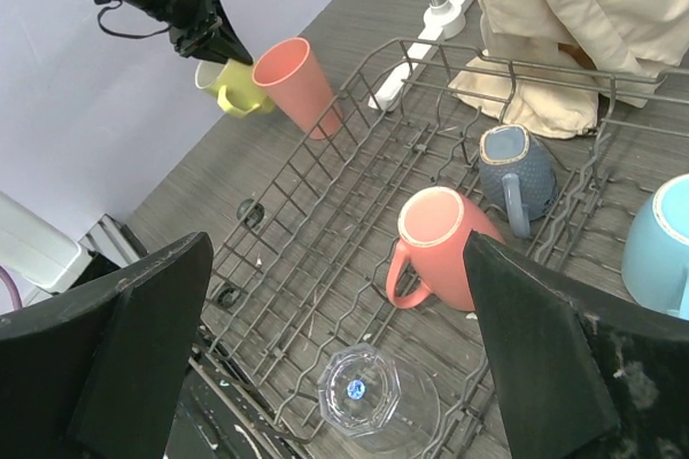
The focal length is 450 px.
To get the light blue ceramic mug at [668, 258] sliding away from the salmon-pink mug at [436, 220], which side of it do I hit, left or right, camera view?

left

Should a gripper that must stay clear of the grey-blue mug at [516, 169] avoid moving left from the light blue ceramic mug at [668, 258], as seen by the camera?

yes

